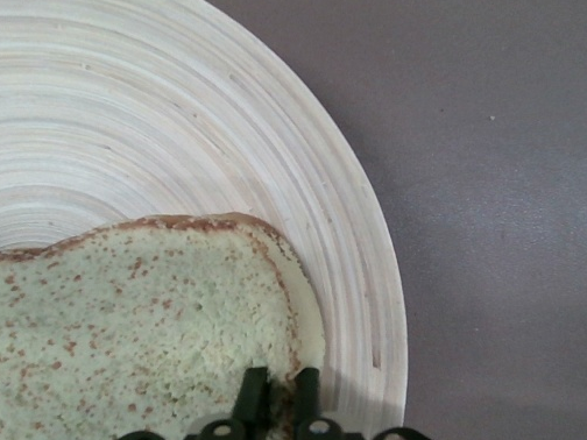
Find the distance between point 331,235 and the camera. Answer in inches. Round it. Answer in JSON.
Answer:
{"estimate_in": 6}
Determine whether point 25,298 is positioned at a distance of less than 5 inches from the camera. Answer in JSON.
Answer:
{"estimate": false}
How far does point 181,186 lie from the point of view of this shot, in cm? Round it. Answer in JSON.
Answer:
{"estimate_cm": 18}
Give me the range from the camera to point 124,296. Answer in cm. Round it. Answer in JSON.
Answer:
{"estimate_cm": 16}
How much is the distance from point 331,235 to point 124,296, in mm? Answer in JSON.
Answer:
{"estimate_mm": 78}
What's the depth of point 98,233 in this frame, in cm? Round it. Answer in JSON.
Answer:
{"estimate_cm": 17}
